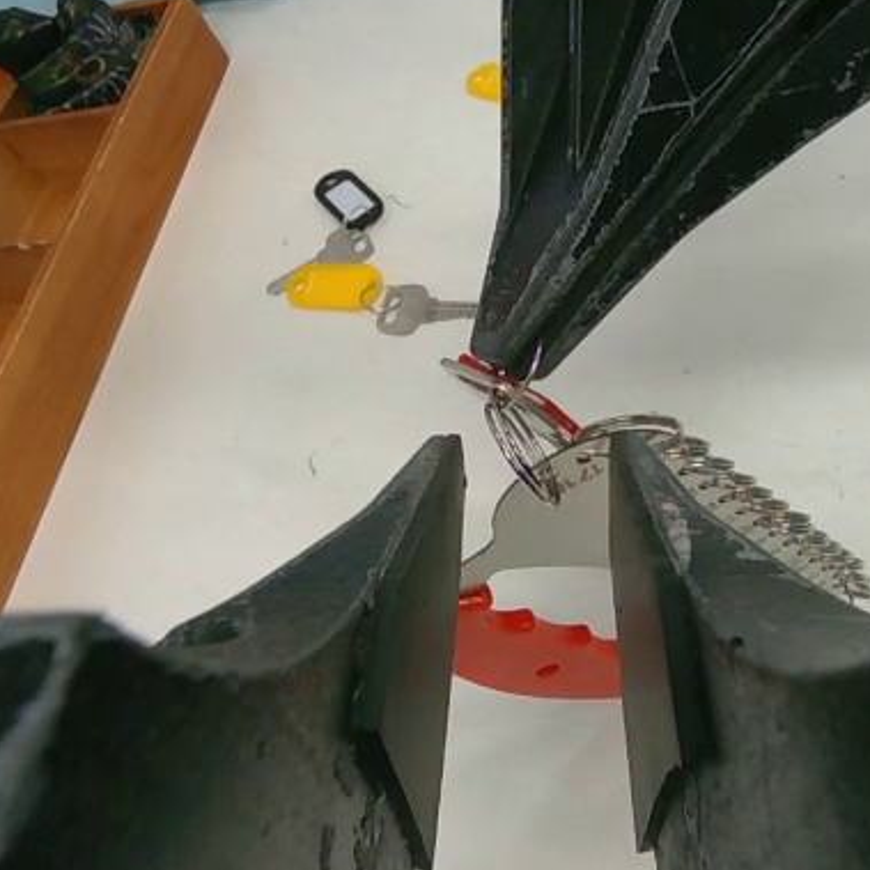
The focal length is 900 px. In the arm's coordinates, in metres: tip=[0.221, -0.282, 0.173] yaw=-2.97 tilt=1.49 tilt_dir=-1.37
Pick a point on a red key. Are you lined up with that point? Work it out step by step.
Red key: pixel (538, 657)
Going straight down, the gripper lands at: (558, 491)
Error right in the picture ~ -0.028 m
Error up in the picture ~ -0.007 m
Picture right, in the arm's axes = (cos(yaw), sin(yaw)) = (cos(-2.97), sin(-2.97)) = (-0.985, -0.171)
Picture up, in the arm's axes = (-sin(yaw), cos(yaw)) = (0.171, -0.985)
Move = error right * picture right + error up * picture up = -0.028 * (-0.985, -0.171) + (-0.007) * (0.171, -0.985) = (0.026, 0.012) m
New position = tip + move = (0.221, -0.282) + (0.026, 0.012) = (0.247, -0.270) m
Distance to move = sqrt(0.026**2 + 0.012**2) = 0.029 m
Lined up (within 0.02 m)? 0.029 >= 0.02, so no
